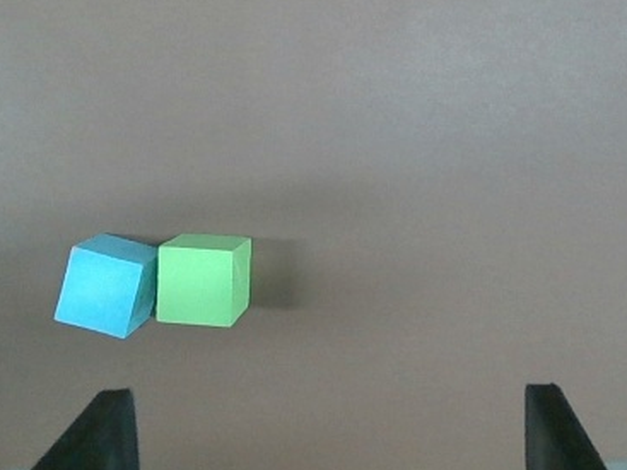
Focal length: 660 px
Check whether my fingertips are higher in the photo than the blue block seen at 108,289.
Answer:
no
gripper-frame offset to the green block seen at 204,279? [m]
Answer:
left by 0.119 / down by 0.077 / forward by 0.343
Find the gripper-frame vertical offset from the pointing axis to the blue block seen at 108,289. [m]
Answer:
down by 0.086
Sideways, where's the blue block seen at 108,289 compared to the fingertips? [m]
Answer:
left by 0.196
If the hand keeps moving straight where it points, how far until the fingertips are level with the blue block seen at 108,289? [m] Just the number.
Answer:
0.346
